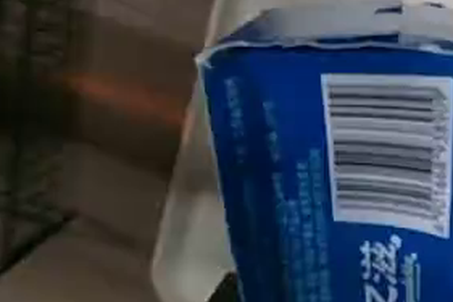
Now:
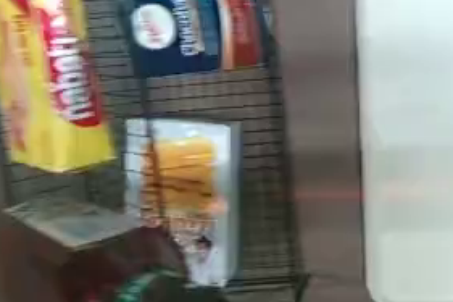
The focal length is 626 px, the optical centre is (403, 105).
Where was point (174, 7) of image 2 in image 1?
out of view
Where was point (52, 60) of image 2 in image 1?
out of view
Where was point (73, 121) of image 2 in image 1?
out of view
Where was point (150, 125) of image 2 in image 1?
out of view
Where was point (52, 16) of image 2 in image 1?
out of view
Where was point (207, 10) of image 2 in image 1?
out of view
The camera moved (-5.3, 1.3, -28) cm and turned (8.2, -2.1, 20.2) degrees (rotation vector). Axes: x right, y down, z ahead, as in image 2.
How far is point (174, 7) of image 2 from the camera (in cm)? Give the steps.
Match in image 1: out of view, so can't triangulate
Depth ≈ 54.6 cm
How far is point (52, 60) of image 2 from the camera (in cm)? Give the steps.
Match in image 1: out of view, so can't triangulate
Depth ≈ 39.1 cm
